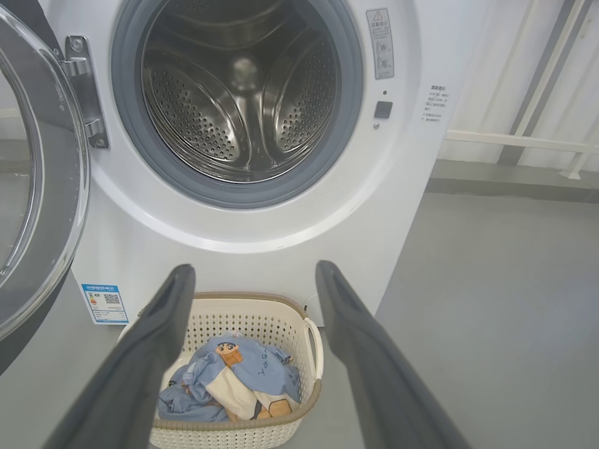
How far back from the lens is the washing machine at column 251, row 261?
The depth is 20.5 inches.
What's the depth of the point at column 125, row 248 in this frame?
Roughly 18.5 inches.
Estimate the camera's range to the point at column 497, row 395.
About 23.5 inches from the camera.
